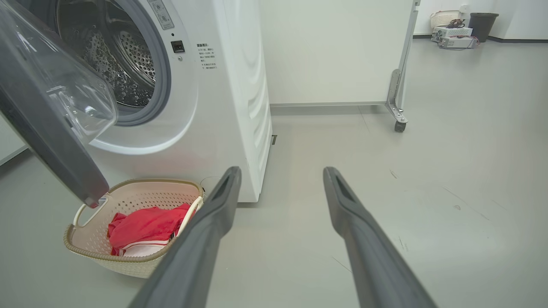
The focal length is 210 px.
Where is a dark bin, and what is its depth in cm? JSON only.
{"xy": [483, 21], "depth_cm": 221.2}
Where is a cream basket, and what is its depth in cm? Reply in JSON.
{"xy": [129, 263], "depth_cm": 44.8}
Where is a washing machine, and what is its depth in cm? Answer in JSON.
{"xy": [222, 106], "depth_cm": 46.5}
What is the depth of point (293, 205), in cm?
67.6
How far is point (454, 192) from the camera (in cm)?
60.3
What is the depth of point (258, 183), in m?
0.69
